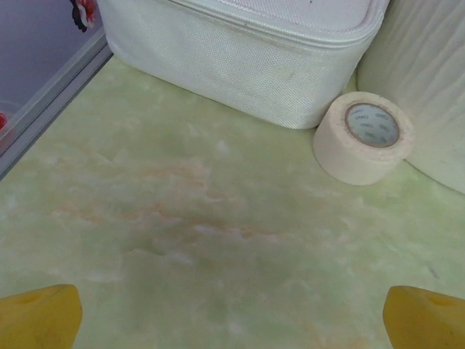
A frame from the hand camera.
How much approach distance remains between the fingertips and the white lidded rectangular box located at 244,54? Around 16.5cm forward.
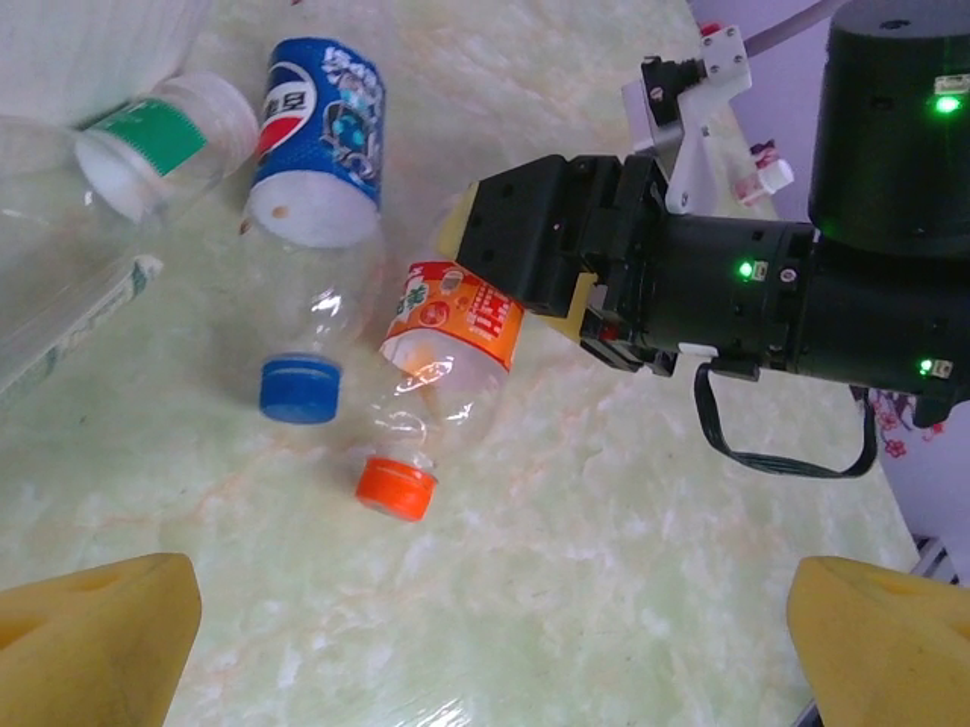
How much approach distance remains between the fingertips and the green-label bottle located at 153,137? Around 15.7cm forward.
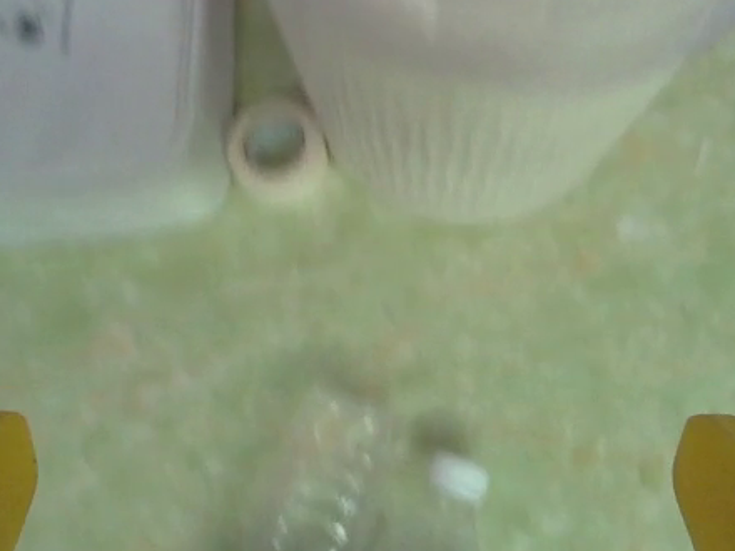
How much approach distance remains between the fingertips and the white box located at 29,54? Around 34.3cm forward.
